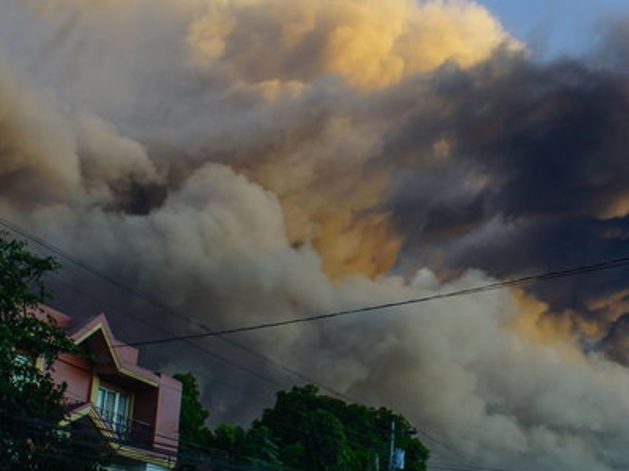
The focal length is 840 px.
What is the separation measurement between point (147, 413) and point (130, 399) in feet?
3.49

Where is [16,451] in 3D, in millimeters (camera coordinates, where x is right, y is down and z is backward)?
(-8790, 6479, -26548)

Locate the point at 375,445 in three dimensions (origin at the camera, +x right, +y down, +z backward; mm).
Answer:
(5243, 17695, -70542)

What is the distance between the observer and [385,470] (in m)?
71.6

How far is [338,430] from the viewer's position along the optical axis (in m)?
57.2

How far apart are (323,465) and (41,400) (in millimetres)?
32095

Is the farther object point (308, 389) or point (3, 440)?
point (308, 389)

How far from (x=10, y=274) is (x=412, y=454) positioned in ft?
194

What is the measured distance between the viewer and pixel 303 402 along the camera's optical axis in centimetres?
6467

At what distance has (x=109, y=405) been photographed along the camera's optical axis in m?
39.9

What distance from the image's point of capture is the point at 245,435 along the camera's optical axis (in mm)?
52917

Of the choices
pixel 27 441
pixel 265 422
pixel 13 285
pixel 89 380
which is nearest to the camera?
pixel 13 285

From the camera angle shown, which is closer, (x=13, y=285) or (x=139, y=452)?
(x=13, y=285)

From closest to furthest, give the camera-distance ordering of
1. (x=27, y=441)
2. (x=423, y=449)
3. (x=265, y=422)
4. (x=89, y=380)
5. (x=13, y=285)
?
(x=13, y=285)
(x=27, y=441)
(x=89, y=380)
(x=265, y=422)
(x=423, y=449)

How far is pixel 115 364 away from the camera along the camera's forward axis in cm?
3855

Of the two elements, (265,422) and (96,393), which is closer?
(96,393)

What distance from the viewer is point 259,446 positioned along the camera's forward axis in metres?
50.9

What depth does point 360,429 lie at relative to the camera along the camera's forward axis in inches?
2793

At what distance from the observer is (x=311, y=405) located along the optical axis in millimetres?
64830

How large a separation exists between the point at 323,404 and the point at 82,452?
39.8m

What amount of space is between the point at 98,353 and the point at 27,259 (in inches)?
634

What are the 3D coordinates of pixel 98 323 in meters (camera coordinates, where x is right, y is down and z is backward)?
(-9.09, 3.80, -37.58)

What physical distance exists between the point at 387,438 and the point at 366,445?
153 inches
